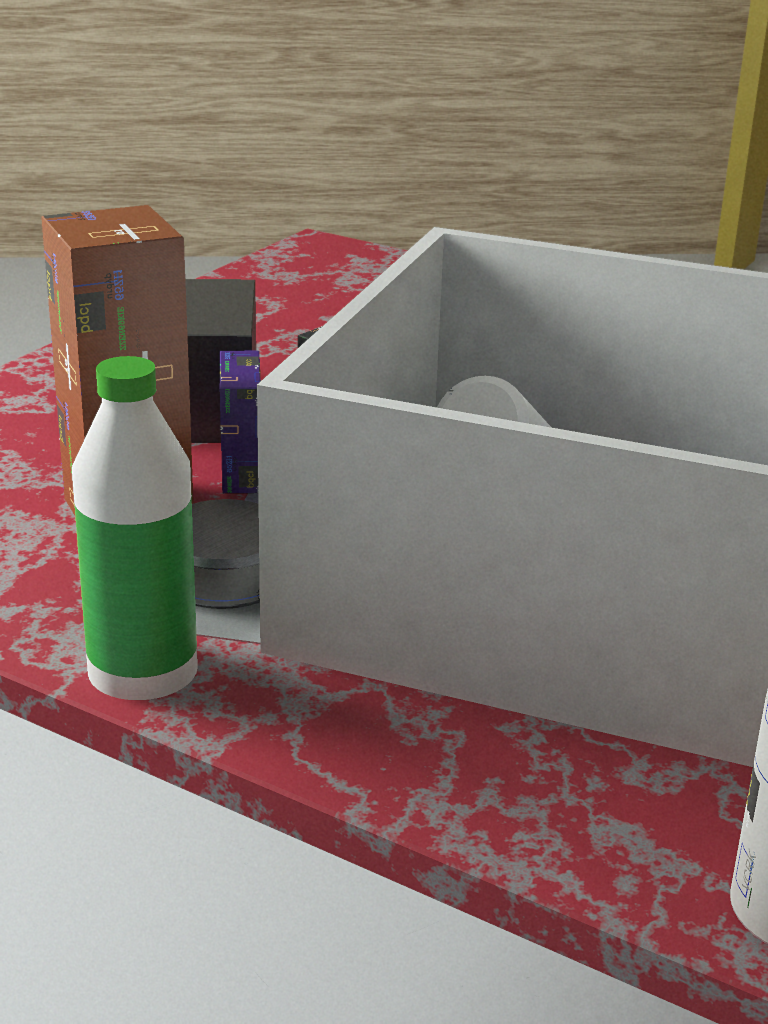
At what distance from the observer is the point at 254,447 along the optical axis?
1028mm

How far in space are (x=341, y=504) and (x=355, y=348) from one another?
13.2 cm

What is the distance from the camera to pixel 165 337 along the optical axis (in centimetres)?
93.2

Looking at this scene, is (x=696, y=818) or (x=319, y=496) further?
(x=319, y=496)

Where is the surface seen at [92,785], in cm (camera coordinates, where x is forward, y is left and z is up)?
(185.3, 36.2, -33.9)

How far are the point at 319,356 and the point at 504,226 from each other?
2.91 m

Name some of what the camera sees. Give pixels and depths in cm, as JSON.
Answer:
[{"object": "bottle", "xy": [135, 540], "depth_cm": 78.0}]

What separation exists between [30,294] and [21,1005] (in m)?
2.12

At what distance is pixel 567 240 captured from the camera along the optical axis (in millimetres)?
3703

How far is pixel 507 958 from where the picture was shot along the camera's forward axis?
1.62 metres

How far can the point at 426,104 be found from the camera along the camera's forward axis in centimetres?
350.8

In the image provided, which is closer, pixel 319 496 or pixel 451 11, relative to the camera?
pixel 319 496

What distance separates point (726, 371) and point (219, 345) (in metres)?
0.36

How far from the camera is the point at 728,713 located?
2.564 feet

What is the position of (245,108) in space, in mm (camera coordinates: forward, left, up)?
(3470, 322, 937)

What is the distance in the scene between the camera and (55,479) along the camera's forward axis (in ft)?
3.47

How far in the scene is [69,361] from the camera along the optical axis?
3.078ft

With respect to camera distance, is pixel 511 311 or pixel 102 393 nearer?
pixel 102 393
